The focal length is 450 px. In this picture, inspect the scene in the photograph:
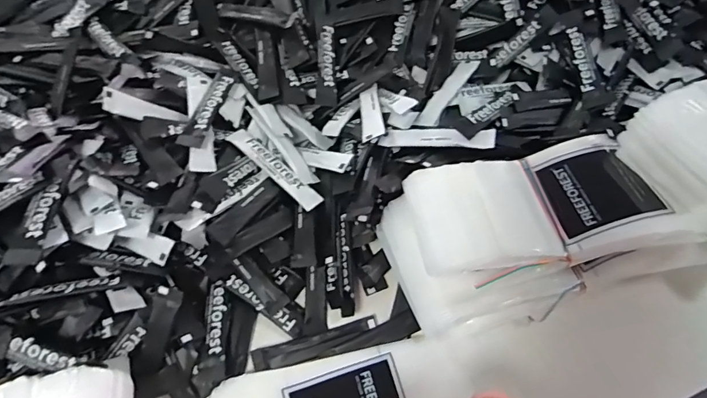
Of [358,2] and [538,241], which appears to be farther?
[358,2]

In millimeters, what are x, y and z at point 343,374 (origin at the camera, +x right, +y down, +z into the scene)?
(-9, 161, 408)

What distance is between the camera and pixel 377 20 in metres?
0.56

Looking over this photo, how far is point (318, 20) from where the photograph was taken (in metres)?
0.54

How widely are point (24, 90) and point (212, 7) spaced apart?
224mm

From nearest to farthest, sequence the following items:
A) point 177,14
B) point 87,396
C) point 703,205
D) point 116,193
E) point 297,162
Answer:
point 87,396 → point 703,205 → point 116,193 → point 297,162 → point 177,14

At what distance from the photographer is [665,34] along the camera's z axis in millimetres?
481

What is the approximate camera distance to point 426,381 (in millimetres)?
401

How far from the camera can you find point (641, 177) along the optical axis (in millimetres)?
412

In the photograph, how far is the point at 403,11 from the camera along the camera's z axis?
1.803ft

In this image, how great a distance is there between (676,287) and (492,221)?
0.23m

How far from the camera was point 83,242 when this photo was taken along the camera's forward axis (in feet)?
1.34

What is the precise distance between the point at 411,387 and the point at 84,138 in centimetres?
40.1

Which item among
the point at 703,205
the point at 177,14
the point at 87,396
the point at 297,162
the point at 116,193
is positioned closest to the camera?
the point at 87,396

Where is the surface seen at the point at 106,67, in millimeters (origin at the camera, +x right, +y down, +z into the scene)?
(-271, -144, 504)

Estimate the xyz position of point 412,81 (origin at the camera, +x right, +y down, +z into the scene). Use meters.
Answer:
(0.070, -0.137, 0.524)

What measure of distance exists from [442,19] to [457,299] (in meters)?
0.35

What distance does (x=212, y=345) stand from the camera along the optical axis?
1.379ft

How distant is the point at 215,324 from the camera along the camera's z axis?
0.43 metres

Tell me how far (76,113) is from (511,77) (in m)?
0.51

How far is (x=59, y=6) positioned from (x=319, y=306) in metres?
0.46

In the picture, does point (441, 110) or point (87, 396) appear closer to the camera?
point (87, 396)
